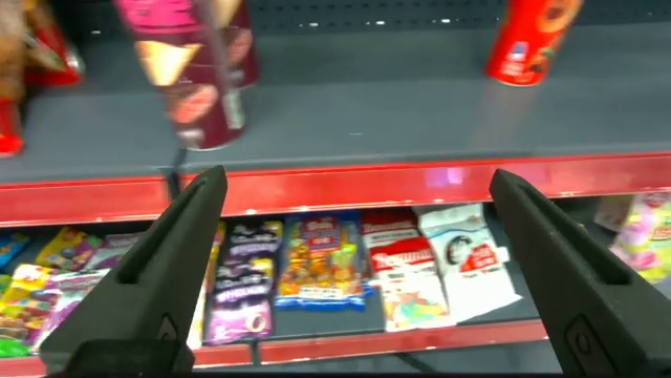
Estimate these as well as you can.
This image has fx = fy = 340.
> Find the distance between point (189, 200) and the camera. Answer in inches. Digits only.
4.1
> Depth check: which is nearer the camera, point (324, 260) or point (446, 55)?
point (446, 55)
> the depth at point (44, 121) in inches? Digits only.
14.2
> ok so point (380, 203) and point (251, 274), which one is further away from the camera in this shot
point (251, 274)
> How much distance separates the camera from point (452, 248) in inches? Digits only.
26.7
